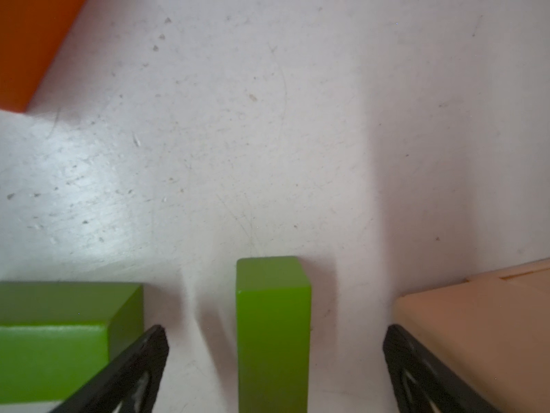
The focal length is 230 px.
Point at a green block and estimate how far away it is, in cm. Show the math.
Location: (272, 321)
Edge pixels: (237, 334), (310, 334)
Span in pixels = 310 - 237 = 73 px
Actual span ≈ 3.0 cm
Distance = focal length · actual span / span in pixels = 230 · 3.0 / 73 = 9.5 cm
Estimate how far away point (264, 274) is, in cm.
9.9
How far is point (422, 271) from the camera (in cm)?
13.2
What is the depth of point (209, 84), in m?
0.100
